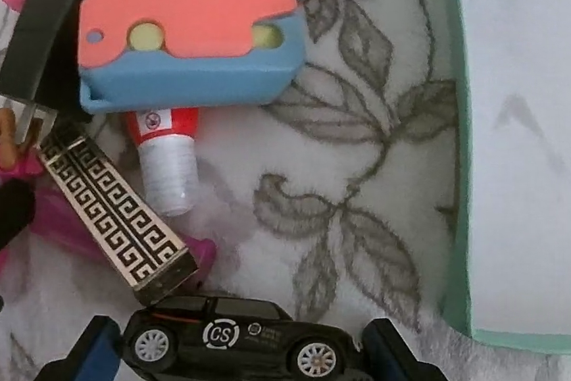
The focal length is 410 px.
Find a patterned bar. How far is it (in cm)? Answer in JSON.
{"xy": [117, 204], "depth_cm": 12.4}
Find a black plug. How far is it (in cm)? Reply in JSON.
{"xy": [45, 39], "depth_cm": 12.3}
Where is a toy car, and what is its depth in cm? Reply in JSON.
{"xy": [236, 342], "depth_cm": 10.1}
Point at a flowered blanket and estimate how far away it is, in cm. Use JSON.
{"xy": [362, 177], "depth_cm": 12.7}
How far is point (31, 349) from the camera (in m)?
0.157
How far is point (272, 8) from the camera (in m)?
0.118
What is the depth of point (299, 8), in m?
0.138
